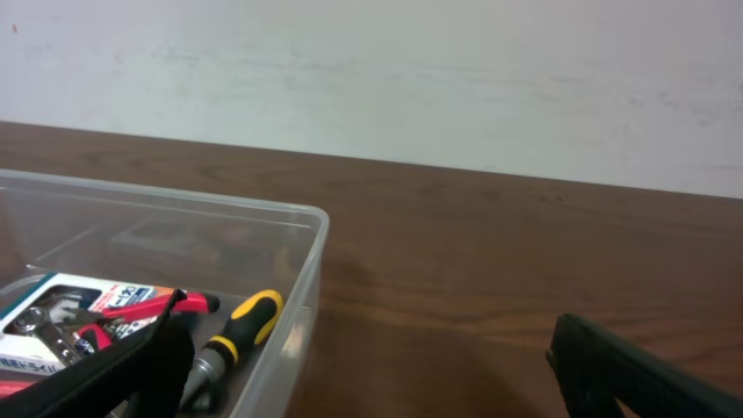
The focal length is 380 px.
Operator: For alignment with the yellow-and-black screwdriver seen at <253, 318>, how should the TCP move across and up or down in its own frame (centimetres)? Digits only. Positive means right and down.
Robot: -8.6, 12.1
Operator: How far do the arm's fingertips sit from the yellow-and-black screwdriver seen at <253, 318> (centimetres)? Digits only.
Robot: 21.0
